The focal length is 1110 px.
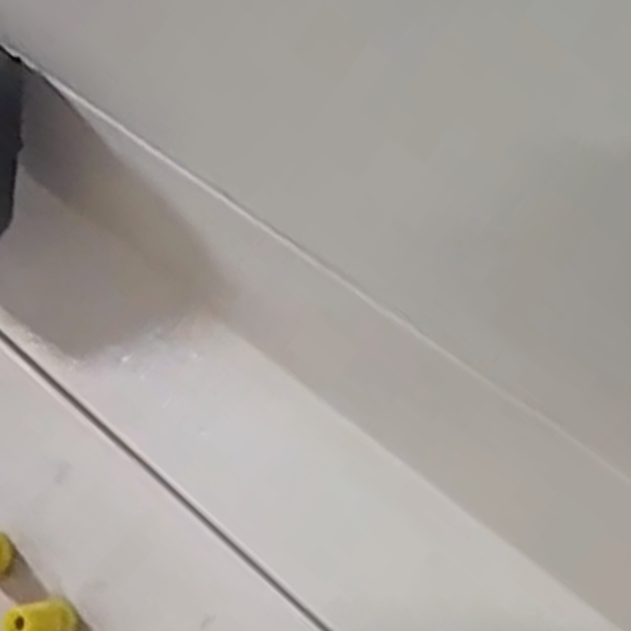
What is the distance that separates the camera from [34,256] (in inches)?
14.89

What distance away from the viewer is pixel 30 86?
0.36 metres

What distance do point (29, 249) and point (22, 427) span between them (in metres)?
0.06

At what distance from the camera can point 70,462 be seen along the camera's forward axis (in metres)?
0.36

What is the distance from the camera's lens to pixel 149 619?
33.6cm

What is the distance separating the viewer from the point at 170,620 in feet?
1.09

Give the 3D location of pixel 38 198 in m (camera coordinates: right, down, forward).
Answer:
(-0.094, -0.040, 0.374)

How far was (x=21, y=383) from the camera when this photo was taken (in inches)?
14.64

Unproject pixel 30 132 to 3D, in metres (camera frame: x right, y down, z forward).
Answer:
(-0.095, -0.061, 0.367)

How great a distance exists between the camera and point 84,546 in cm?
35.0

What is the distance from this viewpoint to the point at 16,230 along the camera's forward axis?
0.38 meters

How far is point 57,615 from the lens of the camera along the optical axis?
339 mm

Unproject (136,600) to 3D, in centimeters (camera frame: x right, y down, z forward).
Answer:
(-5.4, 8.5, 34.0)
